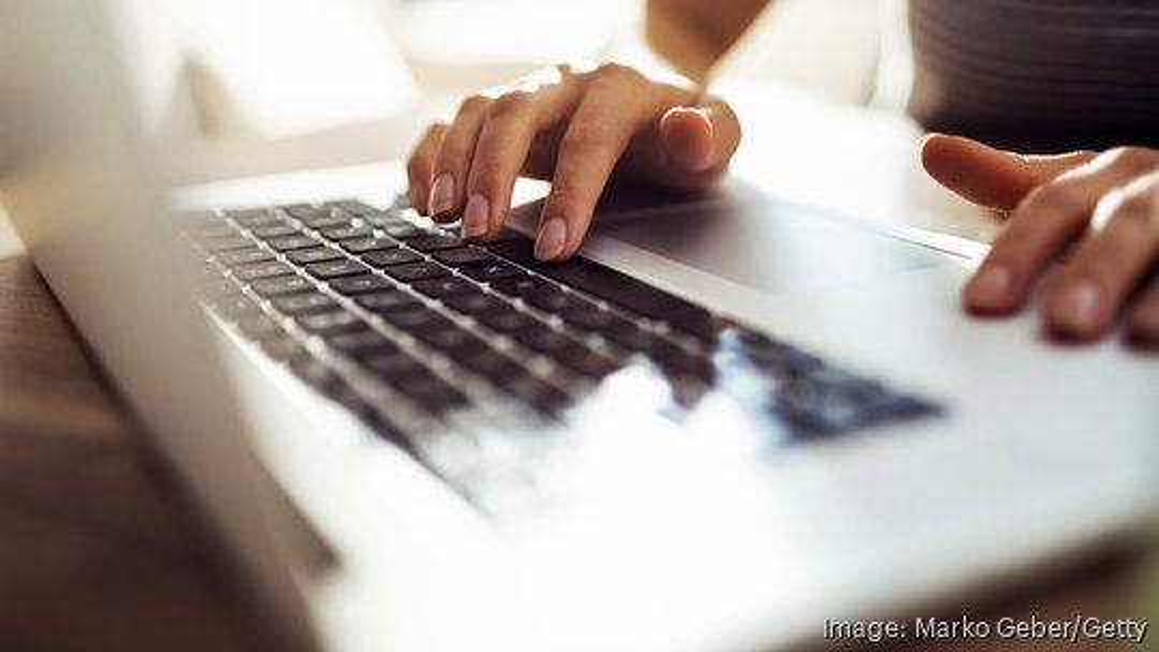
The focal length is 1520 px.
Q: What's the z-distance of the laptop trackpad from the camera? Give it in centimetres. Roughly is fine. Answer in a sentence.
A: The distance between the camera and the laptop trackpad comes out to 51 cm.
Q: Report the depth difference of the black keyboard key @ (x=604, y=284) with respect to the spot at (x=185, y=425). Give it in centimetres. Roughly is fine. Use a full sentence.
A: The depth offset of the black keyboard key @ (x=604, y=284) relative to the spot at (x=185, y=425) is 16 cm.
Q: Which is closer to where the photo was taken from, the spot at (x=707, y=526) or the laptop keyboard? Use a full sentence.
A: Between the laptop keyboard and the spot at (x=707, y=526), the nearer to the camera turns out to be the spot at (x=707, y=526).
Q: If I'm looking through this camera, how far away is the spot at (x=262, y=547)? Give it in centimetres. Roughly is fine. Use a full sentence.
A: From the viewpoint of this photo, the spot at (x=262, y=547) is 29 cm away.
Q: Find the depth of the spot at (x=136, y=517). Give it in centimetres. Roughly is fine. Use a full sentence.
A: As far as I can tell, the spot at (x=136, y=517) is 30 cm from the camera.
